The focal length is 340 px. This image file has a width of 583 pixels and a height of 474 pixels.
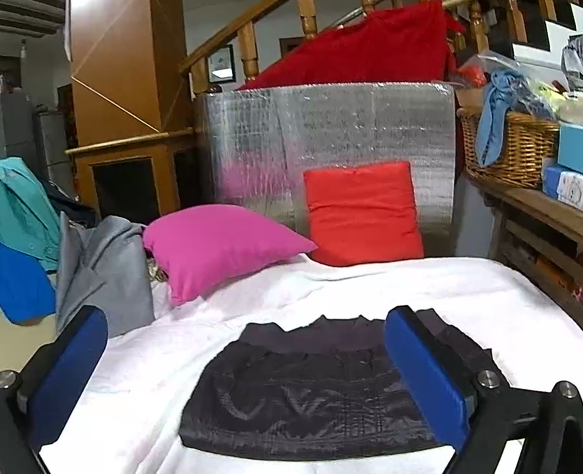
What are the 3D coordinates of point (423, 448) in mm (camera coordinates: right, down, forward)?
(203, 307, 388)

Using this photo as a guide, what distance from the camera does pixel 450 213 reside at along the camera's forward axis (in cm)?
125.0

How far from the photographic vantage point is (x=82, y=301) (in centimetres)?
70.7

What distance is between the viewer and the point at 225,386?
0.50 metres

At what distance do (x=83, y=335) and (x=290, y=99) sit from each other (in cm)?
119.4

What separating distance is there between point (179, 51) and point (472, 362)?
55.10 inches

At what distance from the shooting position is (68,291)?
70.8 cm

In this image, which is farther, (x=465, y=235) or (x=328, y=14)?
(x=328, y=14)

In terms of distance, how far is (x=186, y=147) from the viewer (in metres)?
1.19

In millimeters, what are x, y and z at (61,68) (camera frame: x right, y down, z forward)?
(-3513, -2613, 3768)

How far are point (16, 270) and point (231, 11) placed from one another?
461.4cm

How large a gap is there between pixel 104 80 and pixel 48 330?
87.4cm

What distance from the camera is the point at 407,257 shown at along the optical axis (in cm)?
107.8

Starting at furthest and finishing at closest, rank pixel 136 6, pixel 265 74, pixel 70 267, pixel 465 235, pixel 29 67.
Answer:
pixel 29 67, pixel 465 235, pixel 265 74, pixel 136 6, pixel 70 267

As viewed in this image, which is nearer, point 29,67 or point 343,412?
point 343,412

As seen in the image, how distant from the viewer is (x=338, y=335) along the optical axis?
63.0cm

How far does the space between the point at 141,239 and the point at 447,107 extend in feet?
3.78

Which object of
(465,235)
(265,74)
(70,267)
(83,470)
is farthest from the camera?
(465,235)

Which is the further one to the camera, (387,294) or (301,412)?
(387,294)

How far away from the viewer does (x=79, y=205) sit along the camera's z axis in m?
0.94

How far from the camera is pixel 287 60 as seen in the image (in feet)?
3.67

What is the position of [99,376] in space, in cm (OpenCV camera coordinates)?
(-38.6, 30.1, 56.7)

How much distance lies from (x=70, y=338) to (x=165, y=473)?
0.45 m
